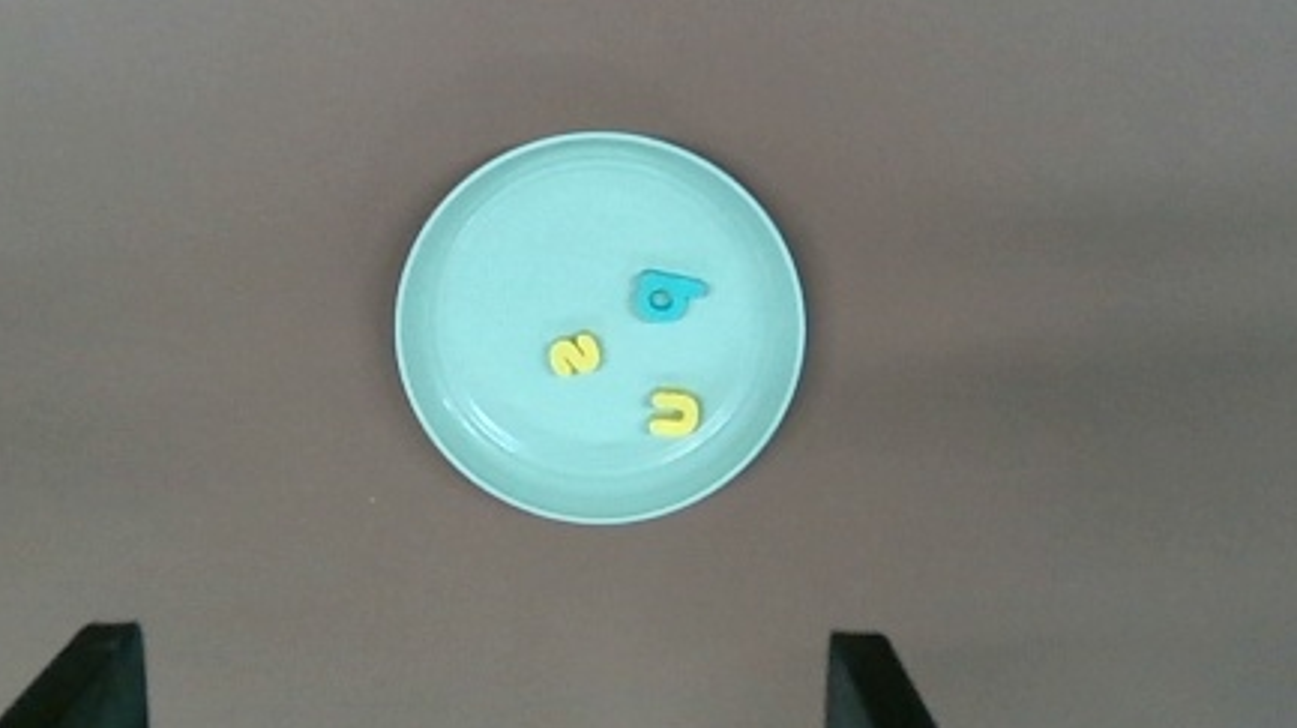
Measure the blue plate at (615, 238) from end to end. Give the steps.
Real size ≈ 19.8 cm
Opposite edges: (396, 328), (804, 328)
Size in pixels = 804 − 396 = 408 px
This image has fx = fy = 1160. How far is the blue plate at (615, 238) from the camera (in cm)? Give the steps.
Depth = focal length × real size ÷ size in pixels = 1160 × 19.8 ÷ 408 = 56.3 cm
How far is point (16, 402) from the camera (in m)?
0.61
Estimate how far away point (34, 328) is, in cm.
60.1
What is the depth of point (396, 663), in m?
0.64
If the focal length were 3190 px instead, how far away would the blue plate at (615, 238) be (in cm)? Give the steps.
Depth = focal length × real size ÷ size in pixels = 3190 × 19.8 ÷ 408 = 154.8 cm
